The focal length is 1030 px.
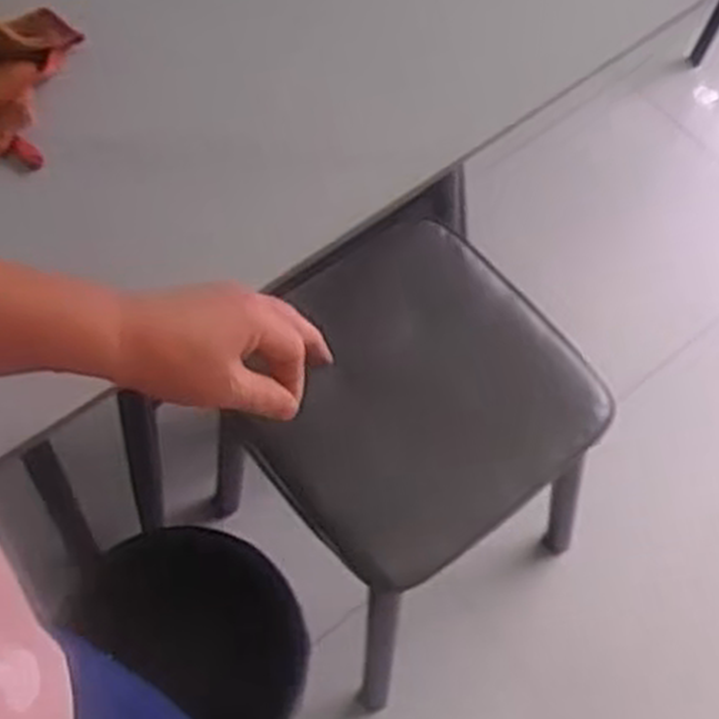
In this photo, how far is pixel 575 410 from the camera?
39.43 inches

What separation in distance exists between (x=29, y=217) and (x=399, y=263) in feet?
1.34

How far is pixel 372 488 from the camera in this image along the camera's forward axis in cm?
99.1

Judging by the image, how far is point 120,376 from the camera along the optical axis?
0.51 m

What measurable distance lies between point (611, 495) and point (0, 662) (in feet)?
4.94

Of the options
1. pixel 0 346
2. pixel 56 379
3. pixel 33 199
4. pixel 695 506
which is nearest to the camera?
pixel 0 346

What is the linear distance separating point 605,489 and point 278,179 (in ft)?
3.65

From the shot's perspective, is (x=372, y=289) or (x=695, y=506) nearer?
(x=372, y=289)

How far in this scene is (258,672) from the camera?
1.09 meters

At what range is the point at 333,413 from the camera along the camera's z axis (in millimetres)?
1011

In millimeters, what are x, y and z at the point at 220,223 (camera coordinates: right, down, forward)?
(-104, -102, 773)

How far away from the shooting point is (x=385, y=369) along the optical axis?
1.02m

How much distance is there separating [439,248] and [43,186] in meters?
0.44

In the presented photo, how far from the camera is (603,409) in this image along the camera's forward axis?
1.00 m

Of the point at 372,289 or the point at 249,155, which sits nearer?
the point at 249,155

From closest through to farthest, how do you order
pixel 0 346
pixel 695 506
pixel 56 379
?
pixel 0 346
pixel 56 379
pixel 695 506

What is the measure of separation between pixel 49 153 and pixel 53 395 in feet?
0.62

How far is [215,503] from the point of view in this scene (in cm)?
137.2

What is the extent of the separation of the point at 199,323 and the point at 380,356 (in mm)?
519

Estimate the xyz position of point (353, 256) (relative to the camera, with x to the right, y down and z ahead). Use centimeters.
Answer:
(-0.6, -10.6, 105.7)

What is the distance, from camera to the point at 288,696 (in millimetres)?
1075

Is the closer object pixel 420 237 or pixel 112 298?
pixel 112 298

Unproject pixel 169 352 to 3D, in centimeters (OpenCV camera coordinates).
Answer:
(-9.2, -0.4, 50.3)
